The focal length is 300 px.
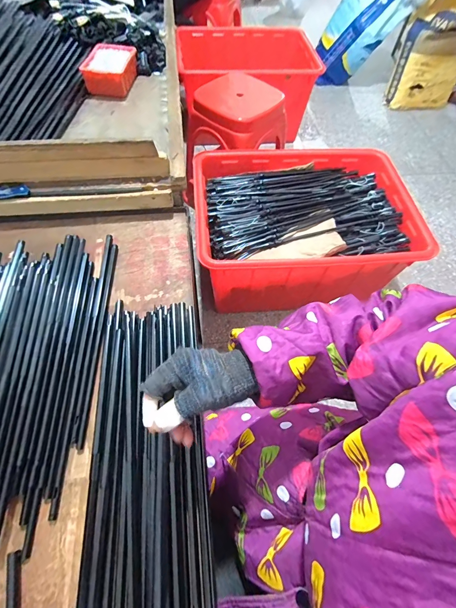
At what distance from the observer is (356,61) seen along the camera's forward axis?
1.867m

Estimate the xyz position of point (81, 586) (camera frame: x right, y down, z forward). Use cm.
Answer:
(-15.6, 29.9, 31.4)

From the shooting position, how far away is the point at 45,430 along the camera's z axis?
379 mm

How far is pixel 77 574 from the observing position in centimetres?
32.1

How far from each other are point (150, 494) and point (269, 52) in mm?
2040

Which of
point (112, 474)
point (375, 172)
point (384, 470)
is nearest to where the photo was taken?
point (384, 470)

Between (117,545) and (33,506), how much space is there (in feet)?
0.367

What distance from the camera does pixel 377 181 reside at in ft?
3.571

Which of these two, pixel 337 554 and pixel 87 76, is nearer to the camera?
pixel 337 554

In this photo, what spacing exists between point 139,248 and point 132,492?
37.8 cm

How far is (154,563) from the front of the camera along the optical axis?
317 mm

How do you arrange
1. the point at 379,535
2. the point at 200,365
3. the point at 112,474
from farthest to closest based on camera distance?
1. the point at 112,474
2. the point at 200,365
3. the point at 379,535

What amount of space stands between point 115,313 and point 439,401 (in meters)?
0.425

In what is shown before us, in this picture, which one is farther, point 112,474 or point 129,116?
point 129,116

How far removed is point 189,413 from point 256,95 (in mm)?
1229

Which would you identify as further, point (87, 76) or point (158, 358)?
point (87, 76)

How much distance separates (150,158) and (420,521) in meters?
0.595

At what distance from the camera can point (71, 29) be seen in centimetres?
75.7

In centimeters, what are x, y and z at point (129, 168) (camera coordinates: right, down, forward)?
(-18.3, -25.2, 55.0)

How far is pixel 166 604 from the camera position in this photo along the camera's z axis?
0.300 meters

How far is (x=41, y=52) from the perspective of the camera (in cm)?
69.8

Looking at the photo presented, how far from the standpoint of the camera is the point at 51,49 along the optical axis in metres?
0.716

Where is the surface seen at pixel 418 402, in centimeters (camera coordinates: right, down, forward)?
(12.7, 6.6, 19.7)
